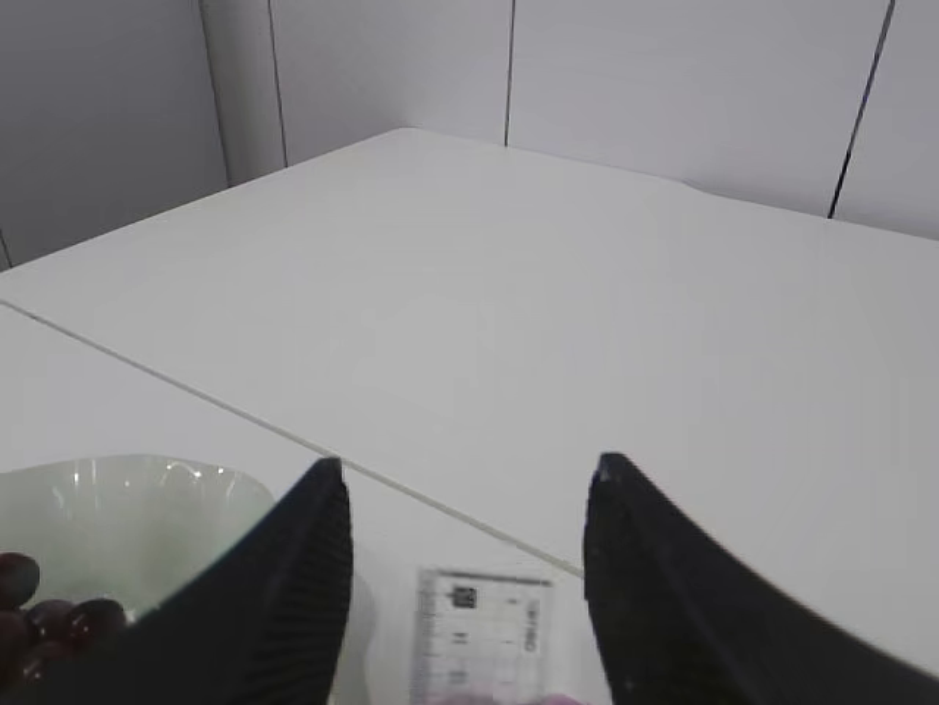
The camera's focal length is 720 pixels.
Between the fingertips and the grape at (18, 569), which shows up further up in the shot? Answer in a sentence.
In the shot, the fingertips appear further up.
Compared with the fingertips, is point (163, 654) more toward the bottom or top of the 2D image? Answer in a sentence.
Point (163, 654) is closer to the bottom edge than the fingertips.
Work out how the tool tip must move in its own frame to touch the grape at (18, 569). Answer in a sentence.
Reaching the grape at (18, 569) means the fingers travel 0.146 metres left, 0.099 metres down and 0.089 metres forward.
